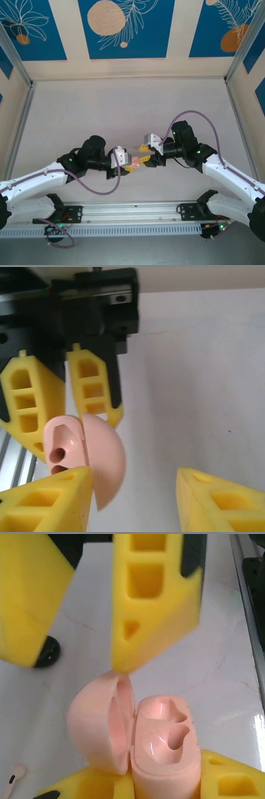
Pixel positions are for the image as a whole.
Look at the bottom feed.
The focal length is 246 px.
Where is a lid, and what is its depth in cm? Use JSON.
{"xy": [98, 726], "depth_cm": 6.2}
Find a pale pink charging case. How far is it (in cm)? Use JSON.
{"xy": [163, 748], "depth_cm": 7.6}
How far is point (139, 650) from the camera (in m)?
0.075
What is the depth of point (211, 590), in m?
0.398
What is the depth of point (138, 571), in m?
0.071
